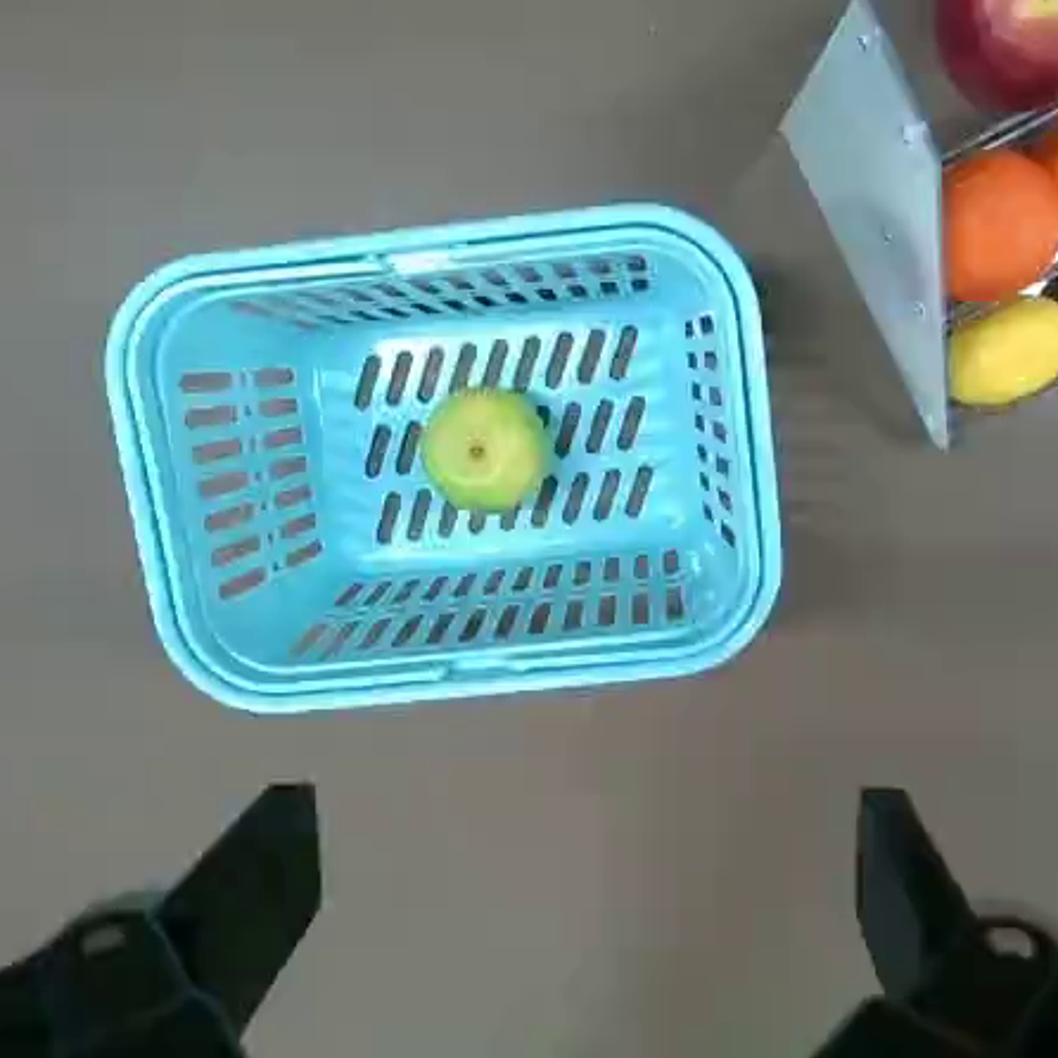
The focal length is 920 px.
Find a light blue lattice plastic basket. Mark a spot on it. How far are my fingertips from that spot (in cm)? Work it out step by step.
Where the fingertips would meet: at (593, 802), depth: about 15.6 cm
Light blue lattice plastic basket: at (224, 620), depth: about 49.6 cm
Forward = object depth - fingertip depth = 49.6 - 15.6 = 34.0 cm
Right of the fingertips: about -21.8 cm
Down from the fingertips: about 1.2 cm
Distance = sqrt(forward^2 + right^2 + down^2) = sqrt(34.0^2 + (-21.8)^2 + 1.2^2) = 40.4 cm
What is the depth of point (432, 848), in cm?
67.9
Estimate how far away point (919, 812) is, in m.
0.669
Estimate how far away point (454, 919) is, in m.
0.687
